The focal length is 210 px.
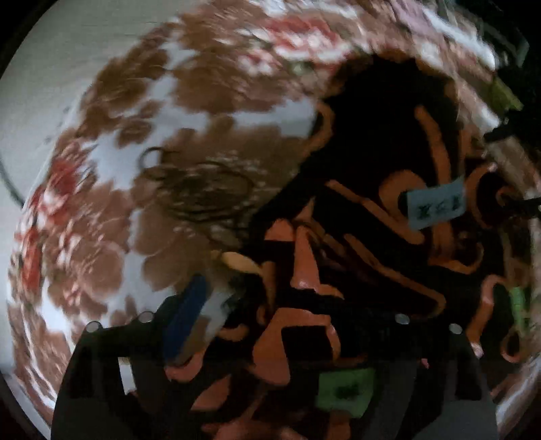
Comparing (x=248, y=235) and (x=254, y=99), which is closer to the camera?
(x=248, y=235)

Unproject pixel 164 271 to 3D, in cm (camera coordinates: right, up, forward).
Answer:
(-10.9, -4.9, 18.3)

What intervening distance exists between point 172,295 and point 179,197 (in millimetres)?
103

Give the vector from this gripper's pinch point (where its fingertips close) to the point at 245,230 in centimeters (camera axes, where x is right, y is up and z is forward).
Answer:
(-2.6, 2.8, 5.8)

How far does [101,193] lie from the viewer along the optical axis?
204 mm

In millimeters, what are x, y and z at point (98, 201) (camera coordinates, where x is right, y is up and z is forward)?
(-233, 28, 201)

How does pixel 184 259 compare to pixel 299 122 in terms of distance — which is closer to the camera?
pixel 184 259

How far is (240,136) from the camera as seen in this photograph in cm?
22.1

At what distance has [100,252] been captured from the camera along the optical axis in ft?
0.616

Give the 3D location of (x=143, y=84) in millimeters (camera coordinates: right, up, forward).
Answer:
(-207, 220, 225)

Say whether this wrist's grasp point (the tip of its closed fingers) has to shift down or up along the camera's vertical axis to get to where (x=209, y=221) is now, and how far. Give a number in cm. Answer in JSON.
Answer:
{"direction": "up", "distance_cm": 3.7}

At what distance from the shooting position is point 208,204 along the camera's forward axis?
20.2 centimetres

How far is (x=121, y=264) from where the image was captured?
188 millimetres

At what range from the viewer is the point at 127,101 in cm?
22.0

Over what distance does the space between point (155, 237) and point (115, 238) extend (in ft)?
0.202

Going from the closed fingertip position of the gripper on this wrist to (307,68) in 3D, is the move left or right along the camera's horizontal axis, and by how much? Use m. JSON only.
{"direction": "right", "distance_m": 0.052}

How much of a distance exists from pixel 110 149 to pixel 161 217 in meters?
0.147

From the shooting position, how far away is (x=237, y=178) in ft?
0.679

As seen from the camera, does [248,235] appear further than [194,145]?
No

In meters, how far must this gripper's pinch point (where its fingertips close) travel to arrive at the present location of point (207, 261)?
0.081

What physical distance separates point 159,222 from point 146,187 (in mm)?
50

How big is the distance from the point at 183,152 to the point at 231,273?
15.1 cm

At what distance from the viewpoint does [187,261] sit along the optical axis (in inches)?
7.27

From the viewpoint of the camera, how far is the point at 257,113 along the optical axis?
22.8cm

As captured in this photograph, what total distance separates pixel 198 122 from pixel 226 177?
9.2 centimetres
